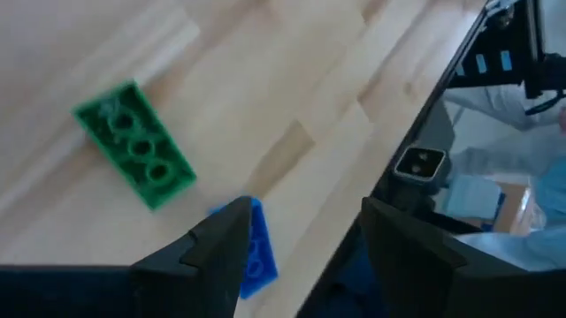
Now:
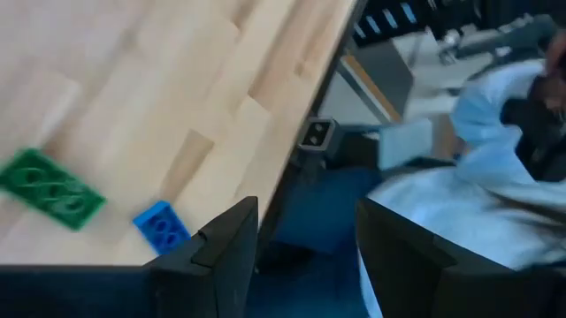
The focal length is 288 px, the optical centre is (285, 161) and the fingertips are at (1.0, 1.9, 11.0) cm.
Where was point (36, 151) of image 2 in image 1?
[138, 88]
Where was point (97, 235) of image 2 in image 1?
[171, 222]
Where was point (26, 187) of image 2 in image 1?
[116, 133]
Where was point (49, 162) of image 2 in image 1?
[148, 108]
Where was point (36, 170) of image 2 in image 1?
[132, 114]
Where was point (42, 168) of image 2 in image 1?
[139, 113]
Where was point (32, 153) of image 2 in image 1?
[134, 88]
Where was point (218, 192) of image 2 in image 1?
[305, 202]
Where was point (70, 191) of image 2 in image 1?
[158, 153]
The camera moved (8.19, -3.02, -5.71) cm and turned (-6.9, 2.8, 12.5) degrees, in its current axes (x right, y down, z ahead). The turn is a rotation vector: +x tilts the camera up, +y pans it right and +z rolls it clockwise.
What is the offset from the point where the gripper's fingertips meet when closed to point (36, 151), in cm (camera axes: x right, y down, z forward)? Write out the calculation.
Match in image 1: (138, 88)
Lens distortion: small
Corrected for the turn = (138, 88) rotated by (6.9, -2.8, -12.5) degrees = (98, 85)
Parallax in y = 85 - 151 = -66 px
Pixels from centre = 85 - 161 = -76 px
Depth = (focal length * move down - pixels from centre * move ahead) / parallax = (288 * (-3.02) - (-76) * (-5.71)) / (-66) = (-869.76 - 433.96) / (-66) = -1303.72 / (-66) = 19.8 cm
Right of the camera: about -17.4 cm
Down from the camera: about -0.7 cm
Offset = (right, down, depth) - fingertips = (-17.4, -0.7, 19.8) - (1.0, 1.9, 11.0) = (-18.4, -2.6, 8.8) cm
If I closed now, would that point be between the fingertips? no
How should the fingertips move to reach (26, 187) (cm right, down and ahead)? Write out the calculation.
Match in image 1: (116, 133)
Lens distortion: small
Corrected for the turn = (116, 133) rotated by (6.9, -2.8, -12.5) degrees = (88, 137)
Parallax in x = 88 - 26 = 62 px
Pixels from centre = 88 - 285 = -197 px
Depth = (focal length * move right - pixels from centre * move ahead) / parallax = (288 * 8.19 - (-197) * (-5.71)) / 62 = (2358.72 - 1124.87) / 62 = 1233.85 / 62 = 19.9 cm
Right of the camera: about -18.1 cm
Down from the camera: about 1.8 cm
Offset = (right, down, depth) - fingertips = (-18.1, 1.8, 19.9) - (1.0, 1.9, 11.0) = (-19.1, -0.1, 8.9) cm
If I closed now, would that point be between the fingertips? no
